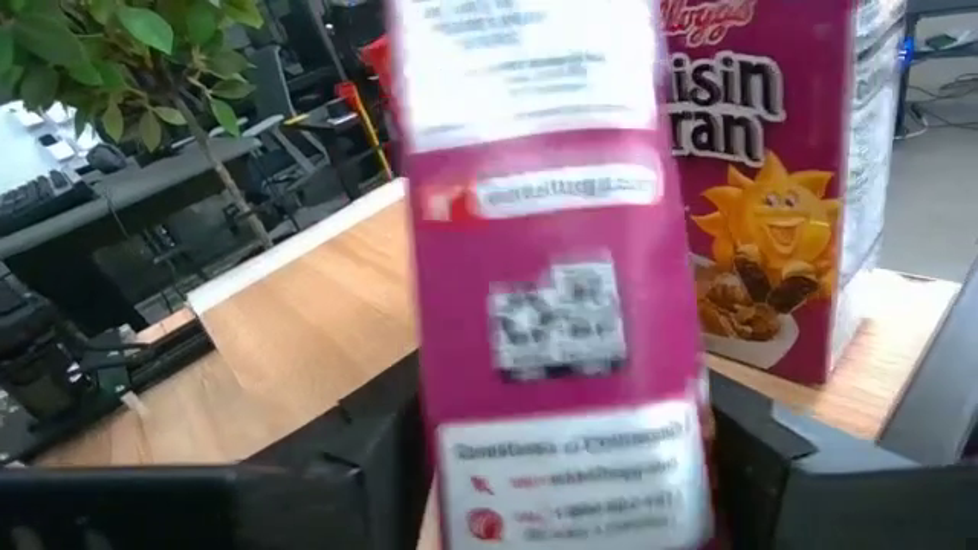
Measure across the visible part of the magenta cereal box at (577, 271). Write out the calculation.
Physical size ≈ 3.6 cm
Endpoints: (418, 286), (687, 261)
Size in pixels = √((687 − 418)² + (286 − 261)²) = 270 px
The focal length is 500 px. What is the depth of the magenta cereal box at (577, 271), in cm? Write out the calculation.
Distance from the camera = focal length × physical size / size in pixels = 500 × 3.6 / 270 = 6.7 cm
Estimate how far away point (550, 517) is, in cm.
6.2
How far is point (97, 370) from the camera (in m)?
0.548
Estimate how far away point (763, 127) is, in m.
0.117
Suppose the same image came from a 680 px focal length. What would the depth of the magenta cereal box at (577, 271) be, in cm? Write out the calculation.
Distance from the camera = focal length × physical size / size in pixels = 680 × 3.6 / 270 = 9.1 cm
